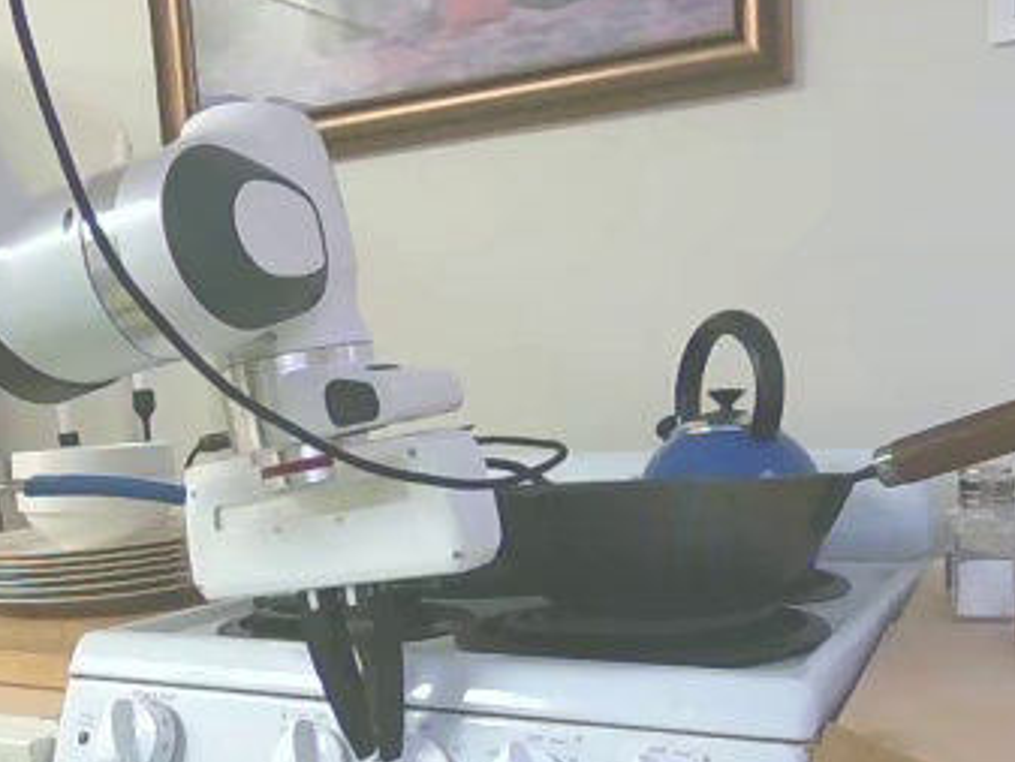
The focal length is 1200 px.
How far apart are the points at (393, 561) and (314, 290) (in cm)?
14.1
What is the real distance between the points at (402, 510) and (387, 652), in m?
0.091
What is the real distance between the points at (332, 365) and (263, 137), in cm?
11.7
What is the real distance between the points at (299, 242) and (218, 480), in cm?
16.7
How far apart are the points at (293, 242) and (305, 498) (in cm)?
14.5
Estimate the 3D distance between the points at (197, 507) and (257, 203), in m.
0.209
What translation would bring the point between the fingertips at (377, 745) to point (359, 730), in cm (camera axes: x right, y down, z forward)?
-1.0, -0.9, -0.6
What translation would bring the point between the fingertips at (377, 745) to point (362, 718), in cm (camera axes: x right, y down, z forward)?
-0.8, -1.7, -1.3
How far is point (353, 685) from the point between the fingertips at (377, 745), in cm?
3.7
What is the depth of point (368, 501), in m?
0.619
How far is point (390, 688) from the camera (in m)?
0.659
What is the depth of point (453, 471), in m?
0.589
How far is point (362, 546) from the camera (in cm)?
62.3
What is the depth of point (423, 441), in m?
0.584
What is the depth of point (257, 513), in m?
0.667
